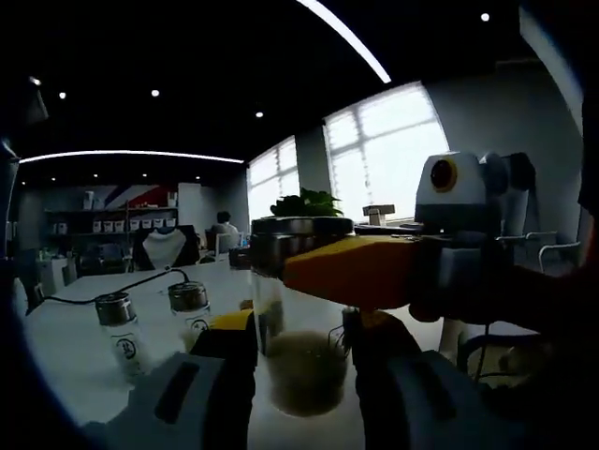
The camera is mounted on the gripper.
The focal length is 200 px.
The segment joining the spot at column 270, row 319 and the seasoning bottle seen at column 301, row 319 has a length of 0.6 in.
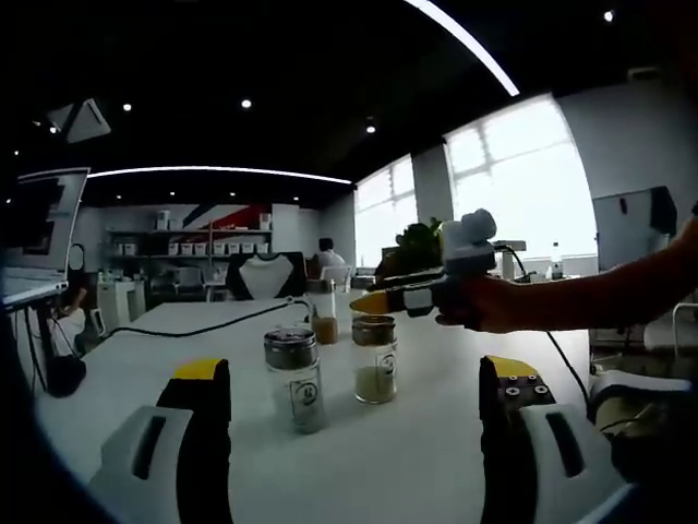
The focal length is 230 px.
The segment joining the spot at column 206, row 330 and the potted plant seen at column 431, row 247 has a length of 36.6 in.
